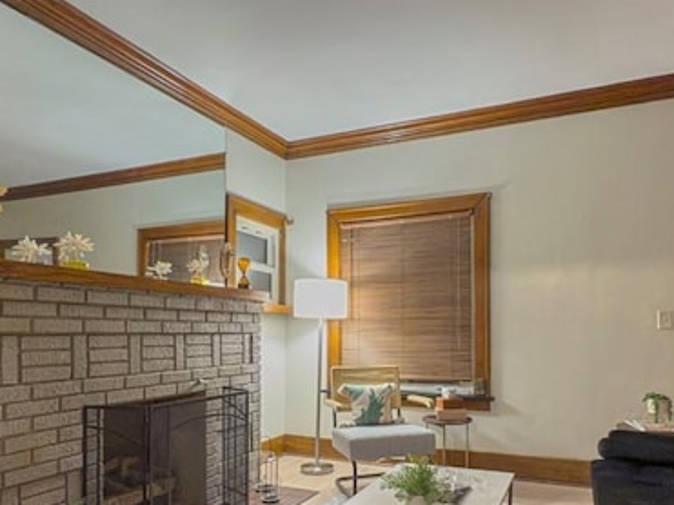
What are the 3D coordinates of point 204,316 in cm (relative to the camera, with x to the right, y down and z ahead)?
(-84, 44, 332)

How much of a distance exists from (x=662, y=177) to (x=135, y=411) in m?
3.71

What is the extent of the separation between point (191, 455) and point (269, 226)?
2111mm

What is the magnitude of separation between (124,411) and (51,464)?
48cm

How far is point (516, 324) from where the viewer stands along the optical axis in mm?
3786

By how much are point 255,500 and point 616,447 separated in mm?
2252

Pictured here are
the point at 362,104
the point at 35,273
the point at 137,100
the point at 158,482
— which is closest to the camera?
the point at 35,273

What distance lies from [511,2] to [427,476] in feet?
7.84

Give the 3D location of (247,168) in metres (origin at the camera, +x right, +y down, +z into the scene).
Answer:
(-0.70, -0.65, 4.35)

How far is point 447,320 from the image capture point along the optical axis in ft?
13.2

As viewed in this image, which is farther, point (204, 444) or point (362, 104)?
point (362, 104)

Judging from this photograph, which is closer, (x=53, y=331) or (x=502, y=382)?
(x=53, y=331)

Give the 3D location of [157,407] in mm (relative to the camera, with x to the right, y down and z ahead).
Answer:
(-916, 813, 2611)

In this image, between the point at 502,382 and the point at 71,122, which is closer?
the point at 71,122

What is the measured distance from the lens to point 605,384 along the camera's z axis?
3423 mm

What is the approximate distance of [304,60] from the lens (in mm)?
3405

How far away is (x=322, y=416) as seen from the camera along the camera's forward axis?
4349mm

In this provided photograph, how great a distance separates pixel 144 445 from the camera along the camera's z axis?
8.76ft

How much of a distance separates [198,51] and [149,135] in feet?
1.93

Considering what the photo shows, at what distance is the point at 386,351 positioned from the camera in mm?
4236

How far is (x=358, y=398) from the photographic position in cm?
367

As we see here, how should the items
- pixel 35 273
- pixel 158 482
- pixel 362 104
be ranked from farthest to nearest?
pixel 362 104 > pixel 158 482 > pixel 35 273

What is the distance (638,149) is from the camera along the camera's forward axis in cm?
356
